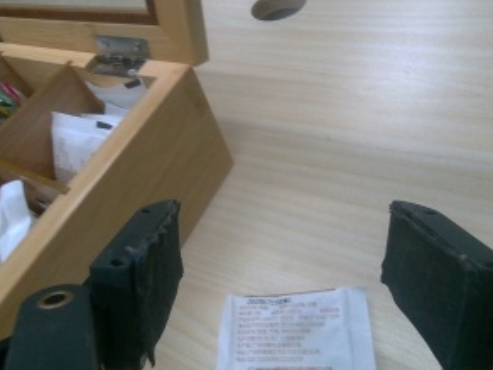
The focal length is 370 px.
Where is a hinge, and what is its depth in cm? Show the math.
Location: (124, 51)
Opposite edges: (119, 74), (123, 37)
Apparent size = √((123 − 119)² + (74 − 37)²) = 37 px
Real size ≈ 2.0 cm
Depth = focal length × real size / apparent size = 370 × 2.0 / 37 = 20.0 cm
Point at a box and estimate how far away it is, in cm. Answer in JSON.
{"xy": [161, 161], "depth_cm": 17.2}
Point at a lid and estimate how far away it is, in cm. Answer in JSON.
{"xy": [32, 21], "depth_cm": 21.6}
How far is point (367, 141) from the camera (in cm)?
21.7
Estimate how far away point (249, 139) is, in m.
0.241
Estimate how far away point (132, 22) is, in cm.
17.9
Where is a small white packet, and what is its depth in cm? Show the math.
Location: (296, 350)
Opposite edges: (218, 344), (372, 344)
Apparent size = 372 − 218 = 154 px
Real size ≈ 6.9 cm
Depth = focal length × real size / apparent size = 370 × 6.9 / 154 = 16.6 cm
